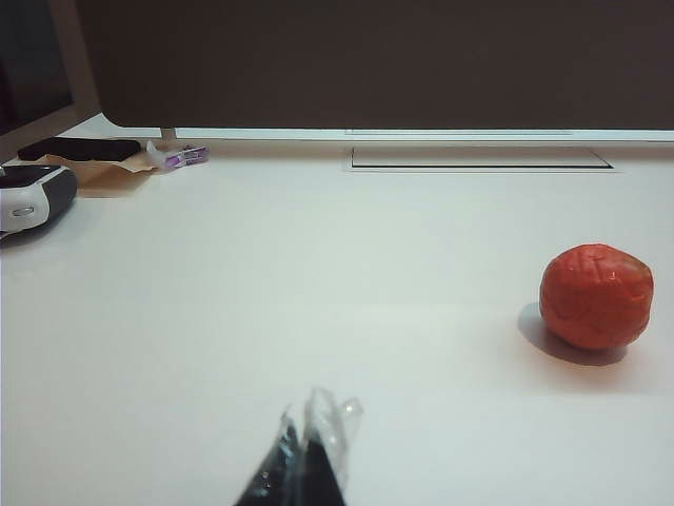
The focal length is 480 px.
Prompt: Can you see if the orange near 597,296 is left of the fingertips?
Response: no

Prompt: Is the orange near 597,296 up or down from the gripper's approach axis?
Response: down

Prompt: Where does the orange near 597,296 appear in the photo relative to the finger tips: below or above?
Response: above

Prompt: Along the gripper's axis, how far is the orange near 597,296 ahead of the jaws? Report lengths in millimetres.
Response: roughly 199 millimetres

